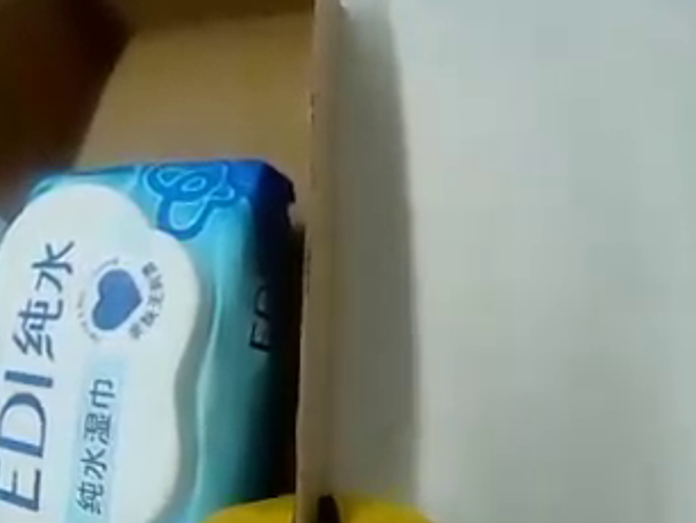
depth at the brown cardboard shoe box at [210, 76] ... 8.9 in
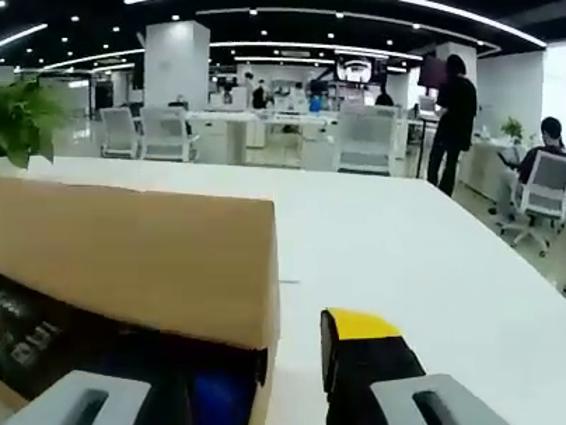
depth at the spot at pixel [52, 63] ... 167.4 in
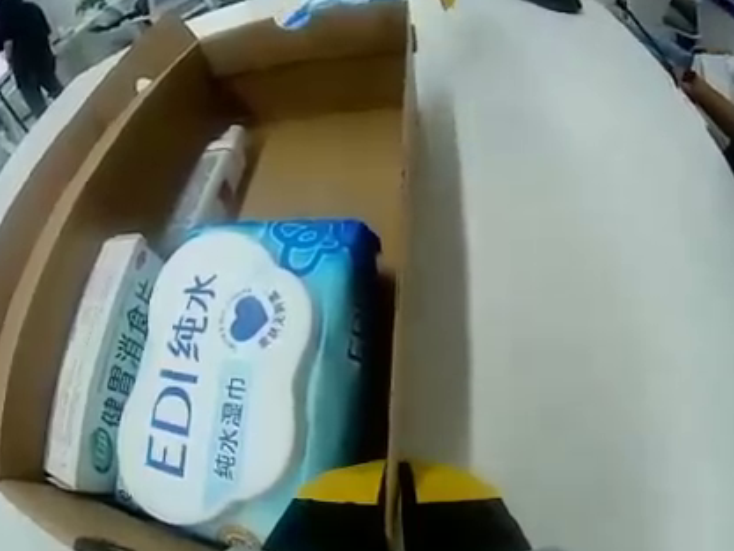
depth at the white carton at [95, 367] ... 4.7 in
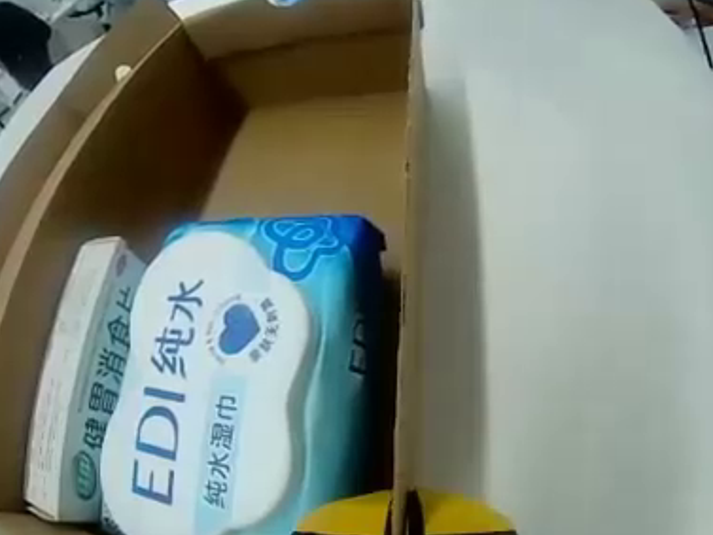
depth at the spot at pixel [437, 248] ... 7.5 in
